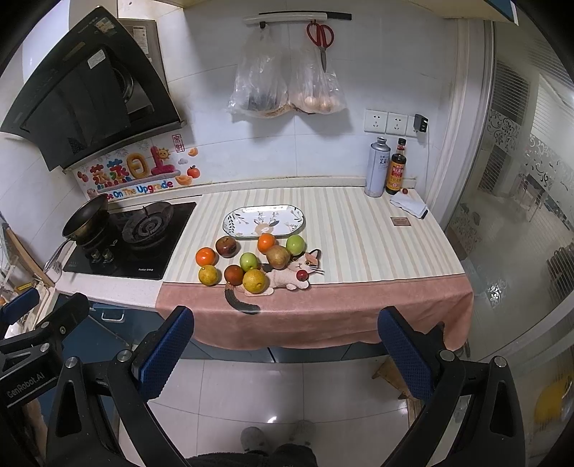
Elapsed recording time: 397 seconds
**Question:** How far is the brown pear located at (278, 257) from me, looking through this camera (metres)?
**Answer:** Around 0.599 metres

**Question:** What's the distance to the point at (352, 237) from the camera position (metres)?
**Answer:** Around 0.698 metres

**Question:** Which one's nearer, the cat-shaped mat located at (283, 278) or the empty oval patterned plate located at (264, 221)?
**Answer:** The cat-shaped mat

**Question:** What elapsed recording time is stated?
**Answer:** 397 seconds

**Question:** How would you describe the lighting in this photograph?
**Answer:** The scene is brightly lit, with the objects on the counter clearly visible.

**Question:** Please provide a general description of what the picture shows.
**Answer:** The picture shows a kitchen counter with a striped covering on which assorted round fruits and an oval patterned plate are placed, beside a black stove and beneath hanging plastic bags, with black gripper parts in the foreground.

